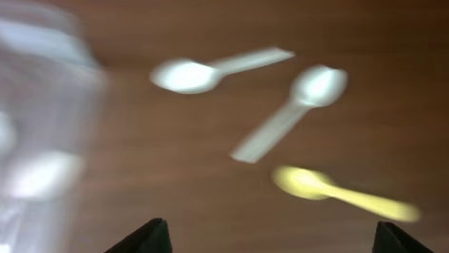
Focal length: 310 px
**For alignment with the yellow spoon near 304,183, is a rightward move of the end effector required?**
Yes

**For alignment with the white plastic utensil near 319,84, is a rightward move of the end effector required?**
Yes

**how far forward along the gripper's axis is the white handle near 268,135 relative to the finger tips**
Close to 26.9 cm.

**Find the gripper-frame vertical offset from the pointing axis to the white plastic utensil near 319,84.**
Go 5.8 cm down.

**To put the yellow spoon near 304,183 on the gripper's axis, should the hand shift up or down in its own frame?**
Shift down.

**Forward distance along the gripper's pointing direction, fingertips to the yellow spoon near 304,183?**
23.2 cm or so.

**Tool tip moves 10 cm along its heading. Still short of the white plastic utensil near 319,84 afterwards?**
Yes

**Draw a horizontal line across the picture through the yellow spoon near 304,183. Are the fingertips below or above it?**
The fingertips appear below the yellow spoon near 304,183 in the picture.

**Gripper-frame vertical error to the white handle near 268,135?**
Move the gripper 10.4 cm down.

